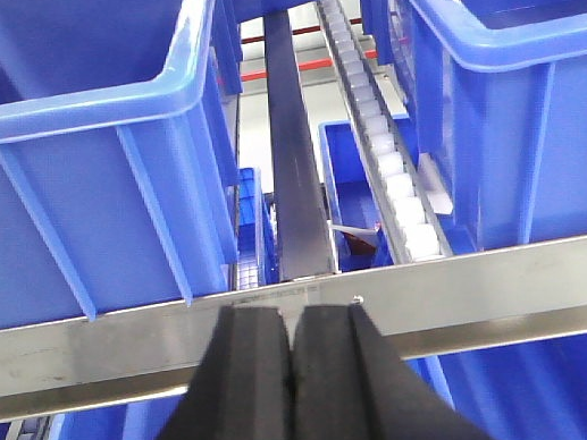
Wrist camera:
depth to the spot at pixel 287,22: 84 cm
depth to the spot at pixel 522,306: 39 cm
depth to the spot at pixel 313,0: 86 cm
depth to the spot at pixel 28,87: 74 cm
depth to the spot at pixel 472,307: 40 cm
depth to the spot at pixel 430,48: 41 cm
Euclidean distance the spot at pixel 313,0 to the spot at pixel 522,306: 63 cm
